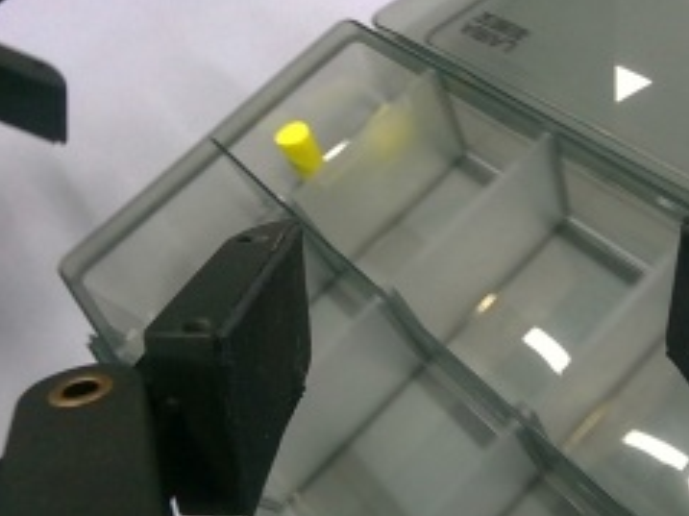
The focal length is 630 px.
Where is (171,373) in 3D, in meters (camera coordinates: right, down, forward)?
(-0.019, 0.013, 0.073)

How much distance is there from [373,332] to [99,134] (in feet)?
0.719

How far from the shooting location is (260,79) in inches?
11.84

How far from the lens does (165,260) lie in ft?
0.770

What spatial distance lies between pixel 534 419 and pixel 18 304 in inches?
9.14

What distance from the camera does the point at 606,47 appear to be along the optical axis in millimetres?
227

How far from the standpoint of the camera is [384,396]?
187mm

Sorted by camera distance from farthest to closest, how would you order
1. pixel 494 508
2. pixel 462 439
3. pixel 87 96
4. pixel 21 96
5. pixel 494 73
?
pixel 87 96 > pixel 494 73 > pixel 21 96 > pixel 462 439 > pixel 494 508

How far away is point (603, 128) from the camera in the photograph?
20.9cm

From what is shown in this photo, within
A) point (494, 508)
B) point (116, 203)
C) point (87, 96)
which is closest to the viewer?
point (494, 508)

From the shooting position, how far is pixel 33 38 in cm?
40.7

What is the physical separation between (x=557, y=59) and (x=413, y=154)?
0.076 metres

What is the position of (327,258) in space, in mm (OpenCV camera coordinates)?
(-5, 0, 211)

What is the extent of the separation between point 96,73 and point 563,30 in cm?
24.6

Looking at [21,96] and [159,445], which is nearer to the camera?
[159,445]

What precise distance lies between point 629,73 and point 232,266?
187 mm

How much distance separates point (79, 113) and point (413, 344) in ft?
0.797

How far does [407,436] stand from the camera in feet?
0.593

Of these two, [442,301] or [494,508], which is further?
[442,301]

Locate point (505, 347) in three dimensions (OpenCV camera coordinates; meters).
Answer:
(0.048, 0.027, 0.182)

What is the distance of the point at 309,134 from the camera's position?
0.229m

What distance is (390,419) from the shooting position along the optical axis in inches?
7.31

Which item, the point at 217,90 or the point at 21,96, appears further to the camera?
the point at 217,90
